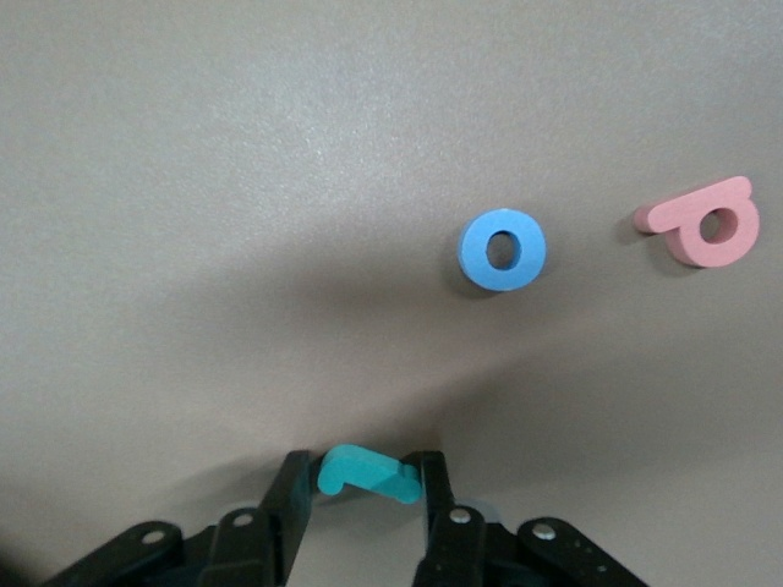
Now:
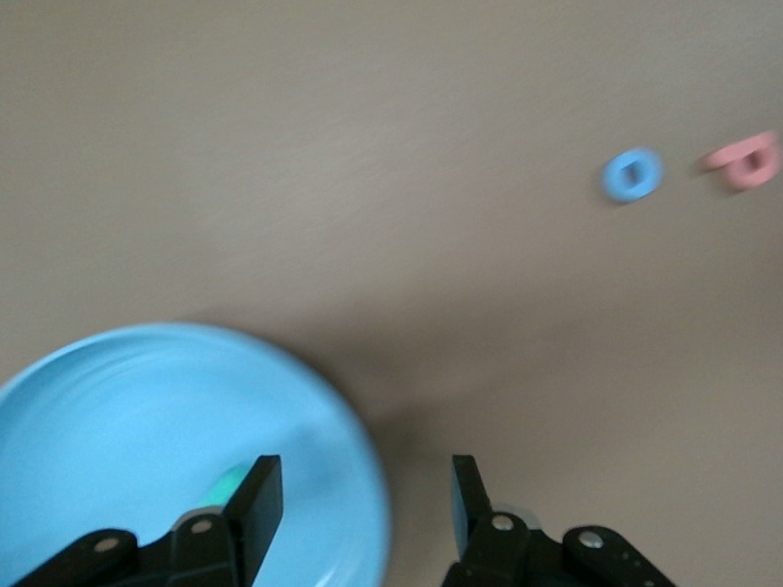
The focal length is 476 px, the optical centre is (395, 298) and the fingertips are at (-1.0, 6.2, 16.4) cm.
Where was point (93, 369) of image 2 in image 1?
out of view
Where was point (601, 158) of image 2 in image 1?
[453, 220]
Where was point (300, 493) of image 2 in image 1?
out of view
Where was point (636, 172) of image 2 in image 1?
[507, 247]
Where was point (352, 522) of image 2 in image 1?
out of view
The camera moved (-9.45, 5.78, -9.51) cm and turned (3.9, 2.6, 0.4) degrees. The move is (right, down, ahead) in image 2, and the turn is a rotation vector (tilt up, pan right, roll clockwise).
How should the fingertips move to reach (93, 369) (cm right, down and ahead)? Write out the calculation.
Same point in image 1: out of view, so can't triangulate
Depth ≈ 22.2 cm
Right of the camera = (x - centre x) * depth / focal length = (93 - 395) * 22.2 / 476 = -14.1 cm
Down from the camera = (y - centre y) * depth / focal length = (369 - 298) * 22.2 / 476 = 3.3 cm
From the fingertips = (right, down, depth) - fingertips = (-14.1, 3.3, 22.2) - (-1.0, 6.2, 16.4) = (-13.1, -2.9, 5.8) cm
Would the fingertips close on that exact spot? no
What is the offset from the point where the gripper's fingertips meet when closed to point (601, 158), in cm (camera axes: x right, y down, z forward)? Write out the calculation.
Same point in image 1: (453, 220)
Lens distortion: small
Corrected for the turn = (453, 220) rotated by (-3.9, -2.6, -0.4) degrees = (430, 253)
Parallax in x = 430 - 601 = -171 px
Pixels from centre = 430 - 395 = 35 px
Depth = (focal length * move right - pixels from centre * move ahead) / parallax = (476 * (-9.45) - 35 * (-9.51)) / (-171) = (-4498.2 - (-332.85)) / (-171) = -4165.35 / (-171) = 24.4 cm
Right of the camera ≈ 10.7 cm
Down from the camera ≈ -7.3 cm
From the fingertips = (right, down, depth) - fingertips = (10.7, -7.3, 24.4) - (-1.0, 6.2, 16.4) = (11.7, -13.5, 8.0) cm
Would the fingertips close on that exact spot? no
